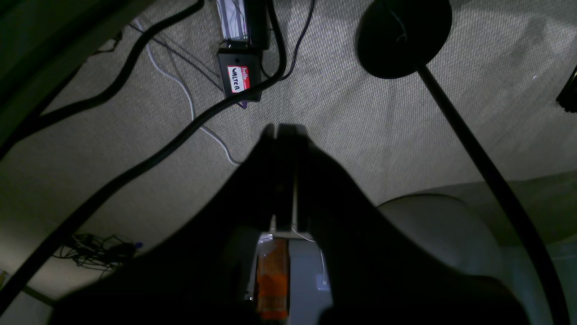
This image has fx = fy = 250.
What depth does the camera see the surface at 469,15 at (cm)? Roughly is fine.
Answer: 48 centimetres
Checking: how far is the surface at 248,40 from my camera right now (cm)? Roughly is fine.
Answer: 54 centimetres
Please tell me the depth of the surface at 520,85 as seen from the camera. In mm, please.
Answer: 589 millimetres
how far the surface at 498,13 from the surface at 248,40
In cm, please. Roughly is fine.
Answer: 50 centimetres
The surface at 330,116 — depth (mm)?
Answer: 739 millimetres
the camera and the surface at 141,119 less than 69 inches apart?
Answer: Yes
